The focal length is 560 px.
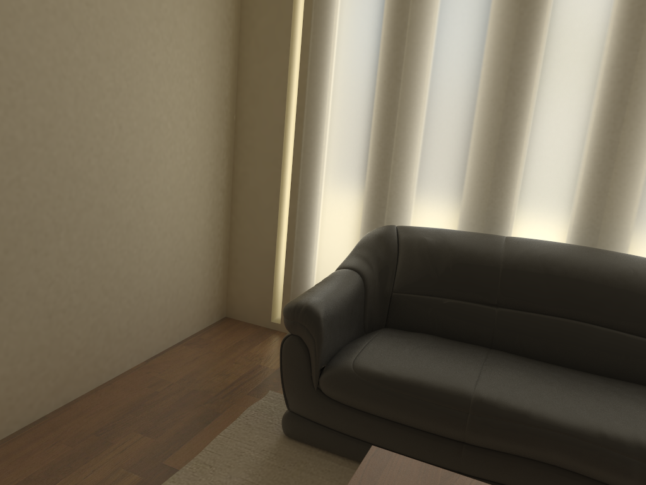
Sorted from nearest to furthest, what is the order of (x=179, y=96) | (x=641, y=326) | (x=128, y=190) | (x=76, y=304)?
(x=641, y=326), (x=76, y=304), (x=128, y=190), (x=179, y=96)

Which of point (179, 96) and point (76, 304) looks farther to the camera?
point (179, 96)

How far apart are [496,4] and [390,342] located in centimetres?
172

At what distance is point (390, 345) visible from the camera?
8.12ft

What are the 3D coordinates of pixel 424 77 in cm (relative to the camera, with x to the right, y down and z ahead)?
(54, -87, 295)

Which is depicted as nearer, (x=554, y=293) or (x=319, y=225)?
(x=554, y=293)

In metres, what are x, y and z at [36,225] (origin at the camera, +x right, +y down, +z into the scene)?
(-1.18, -0.07, 2.30)

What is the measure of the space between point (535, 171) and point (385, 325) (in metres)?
1.08

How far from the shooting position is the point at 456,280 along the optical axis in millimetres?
2660

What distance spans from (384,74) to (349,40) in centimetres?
28

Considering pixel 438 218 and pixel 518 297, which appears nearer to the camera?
pixel 518 297

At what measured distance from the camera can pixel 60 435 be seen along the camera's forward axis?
239 cm

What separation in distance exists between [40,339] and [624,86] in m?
2.86

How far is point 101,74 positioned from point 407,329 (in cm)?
185

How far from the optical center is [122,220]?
2743 mm

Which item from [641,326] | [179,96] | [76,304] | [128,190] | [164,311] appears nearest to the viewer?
[641,326]

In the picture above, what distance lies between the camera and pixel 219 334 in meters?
3.52

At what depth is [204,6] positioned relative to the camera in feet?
9.92

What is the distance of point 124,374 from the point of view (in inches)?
116

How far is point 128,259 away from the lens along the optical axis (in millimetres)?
2832

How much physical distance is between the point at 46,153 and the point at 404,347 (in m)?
1.71

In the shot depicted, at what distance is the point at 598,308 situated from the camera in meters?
2.43

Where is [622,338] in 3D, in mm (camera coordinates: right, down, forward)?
(1283, 410, 2398)
